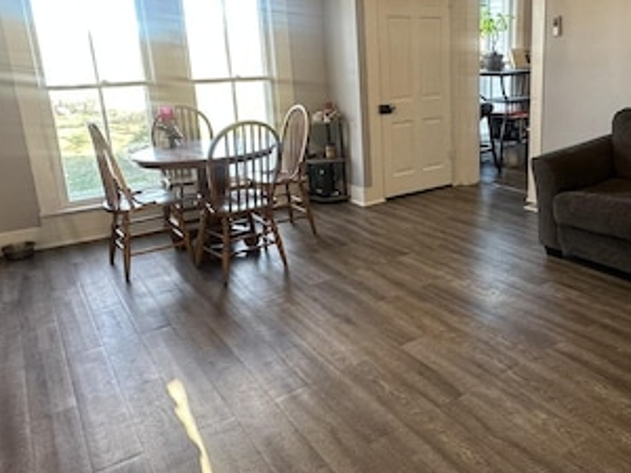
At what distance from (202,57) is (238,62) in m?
0.29

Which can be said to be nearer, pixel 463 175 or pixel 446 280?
pixel 446 280

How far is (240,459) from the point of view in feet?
6.47

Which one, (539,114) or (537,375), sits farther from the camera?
(539,114)

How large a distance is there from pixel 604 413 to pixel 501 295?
1.01 meters

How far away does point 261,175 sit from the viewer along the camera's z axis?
11.5 feet

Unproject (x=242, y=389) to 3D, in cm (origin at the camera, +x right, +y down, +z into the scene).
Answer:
(-25, 60, 234)

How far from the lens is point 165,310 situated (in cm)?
313

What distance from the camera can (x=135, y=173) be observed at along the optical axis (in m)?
4.45

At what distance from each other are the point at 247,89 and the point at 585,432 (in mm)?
3786

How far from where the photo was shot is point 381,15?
14.2ft

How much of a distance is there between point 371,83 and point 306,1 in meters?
0.97

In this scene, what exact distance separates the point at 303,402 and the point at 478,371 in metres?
0.72

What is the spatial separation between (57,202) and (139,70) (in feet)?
3.68

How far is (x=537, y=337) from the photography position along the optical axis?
2.39 meters

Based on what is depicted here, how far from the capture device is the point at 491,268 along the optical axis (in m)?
3.17

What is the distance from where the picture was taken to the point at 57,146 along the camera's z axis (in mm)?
4190

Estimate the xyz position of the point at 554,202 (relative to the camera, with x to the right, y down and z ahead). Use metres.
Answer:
(1.45, -0.20, 2.99)

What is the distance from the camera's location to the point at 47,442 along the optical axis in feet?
7.23

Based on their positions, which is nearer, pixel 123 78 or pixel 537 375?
pixel 537 375

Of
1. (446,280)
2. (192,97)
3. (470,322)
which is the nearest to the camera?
(470,322)

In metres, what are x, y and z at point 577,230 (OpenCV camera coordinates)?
(1.57, -0.04, 2.95)

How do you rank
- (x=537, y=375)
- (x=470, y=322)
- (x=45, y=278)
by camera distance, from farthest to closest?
(x=45, y=278)
(x=470, y=322)
(x=537, y=375)
